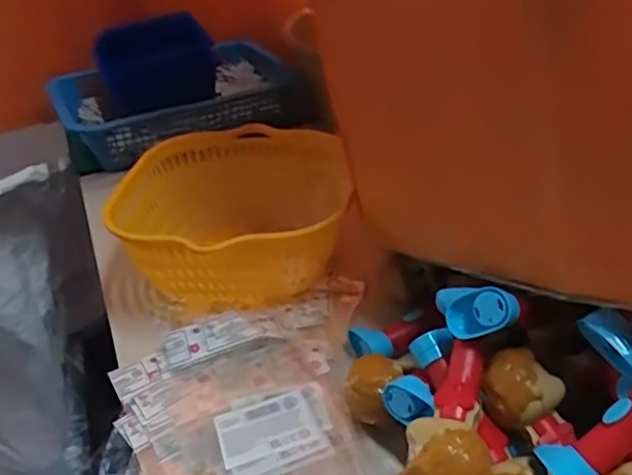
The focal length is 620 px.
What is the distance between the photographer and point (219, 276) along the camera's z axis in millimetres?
466

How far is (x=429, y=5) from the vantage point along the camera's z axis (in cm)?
44.0

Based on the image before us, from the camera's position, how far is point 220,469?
1.222 feet

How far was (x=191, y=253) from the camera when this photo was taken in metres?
0.44

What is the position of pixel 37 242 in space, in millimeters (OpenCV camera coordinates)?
(-398, 7, 886)

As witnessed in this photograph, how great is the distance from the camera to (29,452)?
1024 millimetres

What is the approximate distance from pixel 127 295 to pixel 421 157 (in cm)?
27.3

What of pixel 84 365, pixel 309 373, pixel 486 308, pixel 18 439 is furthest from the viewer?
pixel 18 439

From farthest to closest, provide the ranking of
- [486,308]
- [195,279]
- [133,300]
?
1. [133,300]
2. [195,279]
3. [486,308]

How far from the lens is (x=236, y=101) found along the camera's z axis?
2.278 ft

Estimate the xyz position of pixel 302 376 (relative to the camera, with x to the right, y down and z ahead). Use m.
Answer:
(-0.010, 0.095, 0.424)

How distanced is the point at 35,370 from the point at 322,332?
0.64 meters

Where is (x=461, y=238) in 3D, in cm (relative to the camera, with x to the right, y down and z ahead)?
(12.7, 0.0, 54.0)

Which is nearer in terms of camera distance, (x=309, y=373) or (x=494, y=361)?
(x=494, y=361)

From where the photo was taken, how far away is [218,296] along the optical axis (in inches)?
19.26

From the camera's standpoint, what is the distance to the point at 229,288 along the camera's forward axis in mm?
478

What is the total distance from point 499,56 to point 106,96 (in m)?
0.48

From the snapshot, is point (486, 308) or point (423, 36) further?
point (423, 36)

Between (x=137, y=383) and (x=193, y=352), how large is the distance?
44 millimetres

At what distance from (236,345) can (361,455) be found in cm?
12.0

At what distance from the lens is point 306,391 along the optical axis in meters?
0.41

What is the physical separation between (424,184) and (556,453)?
10.34 inches

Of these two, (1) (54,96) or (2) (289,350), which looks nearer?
(2) (289,350)
